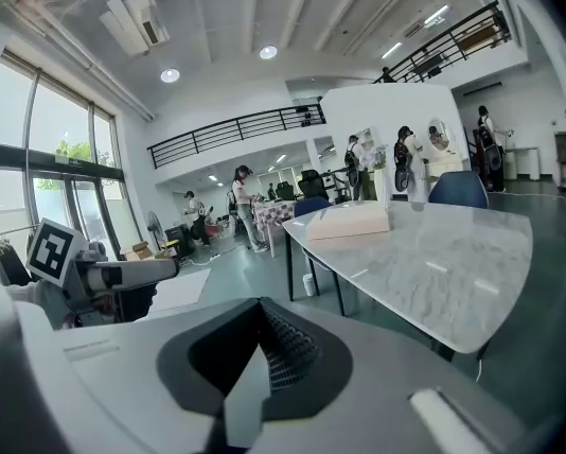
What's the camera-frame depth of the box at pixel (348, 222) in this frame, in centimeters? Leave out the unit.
60.8
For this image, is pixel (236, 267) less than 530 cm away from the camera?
yep
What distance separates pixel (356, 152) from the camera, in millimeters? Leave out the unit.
3376
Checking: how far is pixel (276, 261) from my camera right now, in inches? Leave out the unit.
91.3
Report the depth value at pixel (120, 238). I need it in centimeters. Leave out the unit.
248.1
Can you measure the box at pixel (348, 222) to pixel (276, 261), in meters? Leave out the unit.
1.822
